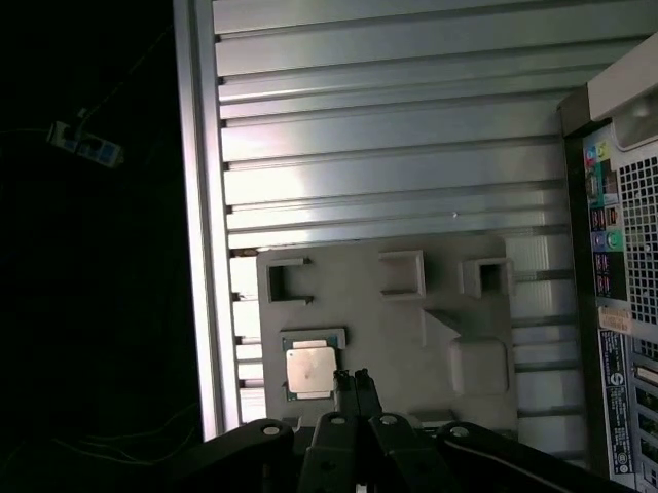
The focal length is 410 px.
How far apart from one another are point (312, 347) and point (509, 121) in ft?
0.85

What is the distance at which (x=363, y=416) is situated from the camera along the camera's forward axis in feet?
0.41

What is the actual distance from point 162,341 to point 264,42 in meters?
1.05

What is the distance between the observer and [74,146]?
1.23 meters

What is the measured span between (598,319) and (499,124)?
0.18m

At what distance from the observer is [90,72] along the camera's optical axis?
123.2 cm

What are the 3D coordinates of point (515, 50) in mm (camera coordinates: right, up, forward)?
(165, 178, 353)

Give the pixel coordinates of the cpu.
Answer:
[309, 370]

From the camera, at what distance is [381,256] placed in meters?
0.33

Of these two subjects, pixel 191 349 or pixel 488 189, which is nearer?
pixel 488 189

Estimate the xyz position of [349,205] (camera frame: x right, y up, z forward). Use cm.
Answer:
(2.0, 4.3, 36.4)

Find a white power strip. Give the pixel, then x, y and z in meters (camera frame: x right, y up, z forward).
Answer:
(83,144), at (-0.740, 0.335, 1.227)

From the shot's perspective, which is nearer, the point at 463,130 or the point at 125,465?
the point at 463,130

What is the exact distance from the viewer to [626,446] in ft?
1.09

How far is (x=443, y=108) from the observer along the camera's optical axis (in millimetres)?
358

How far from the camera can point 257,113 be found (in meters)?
0.37

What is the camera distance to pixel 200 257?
372 mm

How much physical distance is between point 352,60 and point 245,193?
0.15 meters

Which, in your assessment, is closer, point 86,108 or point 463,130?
point 463,130
